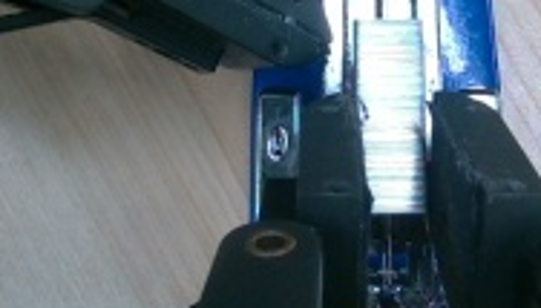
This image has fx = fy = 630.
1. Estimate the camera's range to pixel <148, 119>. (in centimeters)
15.6 cm
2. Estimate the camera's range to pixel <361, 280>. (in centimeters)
7.4 cm
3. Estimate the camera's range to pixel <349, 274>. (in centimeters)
7.2 cm
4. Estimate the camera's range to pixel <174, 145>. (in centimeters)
15.5 cm
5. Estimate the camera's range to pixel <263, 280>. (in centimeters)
6.5 cm
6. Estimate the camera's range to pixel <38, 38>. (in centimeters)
16.1 cm
